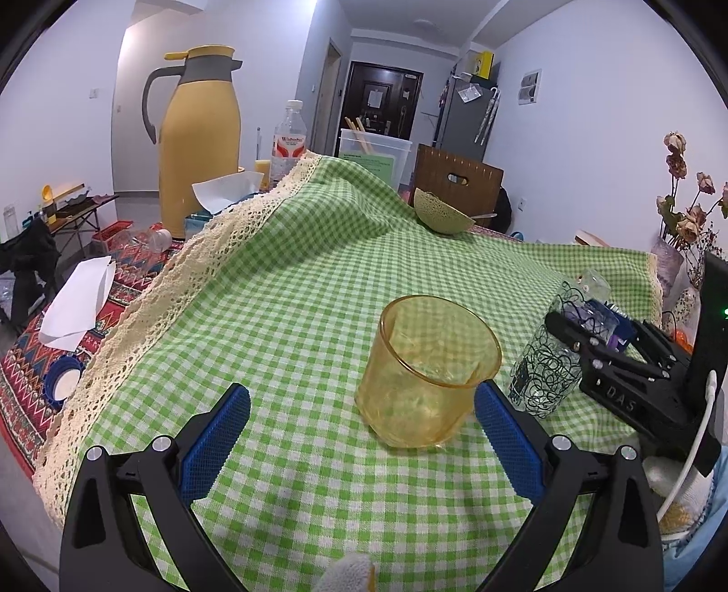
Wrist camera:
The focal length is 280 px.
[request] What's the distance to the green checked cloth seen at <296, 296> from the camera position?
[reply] Roughly 11.6 in.
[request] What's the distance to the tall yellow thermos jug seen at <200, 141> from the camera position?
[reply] Roughly 11.5 in.
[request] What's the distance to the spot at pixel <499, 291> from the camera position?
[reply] Roughly 15.5 in.
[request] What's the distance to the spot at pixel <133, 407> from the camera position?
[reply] Roughly 5.2 in.
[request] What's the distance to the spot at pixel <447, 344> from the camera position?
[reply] Roughly 7.3 in.
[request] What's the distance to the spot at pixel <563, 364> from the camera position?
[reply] Roughly 6.6 in.
